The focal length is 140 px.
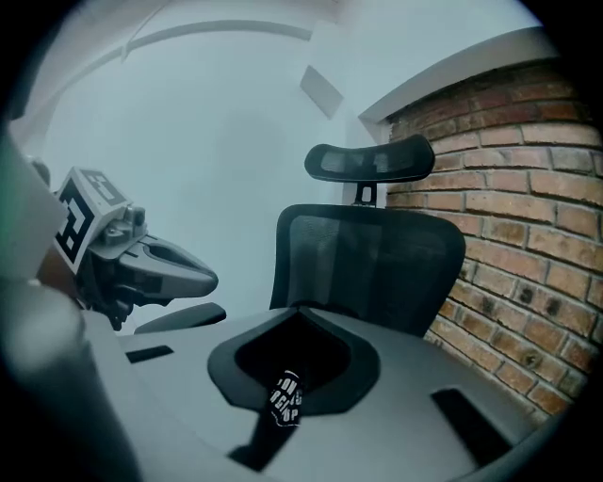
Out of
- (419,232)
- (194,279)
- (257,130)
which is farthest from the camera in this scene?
(257,130)

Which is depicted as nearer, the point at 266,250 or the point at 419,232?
the point at 419,232

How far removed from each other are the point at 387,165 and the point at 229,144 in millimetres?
571

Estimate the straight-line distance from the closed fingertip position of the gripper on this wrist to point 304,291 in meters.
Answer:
0.404

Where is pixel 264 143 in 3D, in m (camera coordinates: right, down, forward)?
(-0.156, -0.397, 0.515)

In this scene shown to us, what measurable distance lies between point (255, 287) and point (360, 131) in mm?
776

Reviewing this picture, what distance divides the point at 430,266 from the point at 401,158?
10.75 inches

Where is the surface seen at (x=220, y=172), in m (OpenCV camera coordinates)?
(-0.315, -0.260, 0.483)

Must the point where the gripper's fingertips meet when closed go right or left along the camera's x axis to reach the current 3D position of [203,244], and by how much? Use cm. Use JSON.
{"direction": "left", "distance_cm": 37.6}

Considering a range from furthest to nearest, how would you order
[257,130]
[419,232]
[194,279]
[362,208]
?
1. [257,130]
2. [362,208]
3. [419,232]
4. [194,279]

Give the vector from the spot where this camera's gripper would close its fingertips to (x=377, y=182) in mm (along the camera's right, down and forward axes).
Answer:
(207, -206, 232)

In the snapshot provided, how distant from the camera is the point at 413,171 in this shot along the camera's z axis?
0.268 m

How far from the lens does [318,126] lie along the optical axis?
55.7 centimetres

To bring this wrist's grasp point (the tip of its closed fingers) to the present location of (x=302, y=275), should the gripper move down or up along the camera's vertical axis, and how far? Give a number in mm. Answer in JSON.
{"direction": "down", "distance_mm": 72}

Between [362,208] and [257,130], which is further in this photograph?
[257,130]

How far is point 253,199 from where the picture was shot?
531 mm

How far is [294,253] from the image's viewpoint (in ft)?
1.613

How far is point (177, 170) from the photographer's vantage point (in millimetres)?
420

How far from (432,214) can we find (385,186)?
9.22 inches

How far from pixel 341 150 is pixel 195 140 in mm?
564

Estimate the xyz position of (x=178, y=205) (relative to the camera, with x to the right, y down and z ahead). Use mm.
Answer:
(-475, -131, 442)

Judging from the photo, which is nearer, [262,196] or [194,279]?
[194,279]

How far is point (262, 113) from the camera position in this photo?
490 mm

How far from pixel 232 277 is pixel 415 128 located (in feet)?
2.966

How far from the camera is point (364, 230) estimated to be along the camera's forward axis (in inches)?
15.27

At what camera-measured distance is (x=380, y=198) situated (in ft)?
1.705

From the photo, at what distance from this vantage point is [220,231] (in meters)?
0.509
